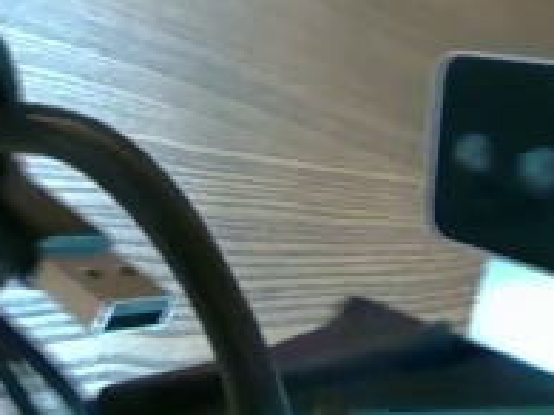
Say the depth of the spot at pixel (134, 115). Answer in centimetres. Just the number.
43.8
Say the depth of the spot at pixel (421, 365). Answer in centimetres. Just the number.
17.0
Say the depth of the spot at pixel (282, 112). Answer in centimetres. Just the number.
52.4
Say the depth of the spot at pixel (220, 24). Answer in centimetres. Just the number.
46.4
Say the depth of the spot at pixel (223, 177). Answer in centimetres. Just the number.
50.2
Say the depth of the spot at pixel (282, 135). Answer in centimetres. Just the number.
53.0
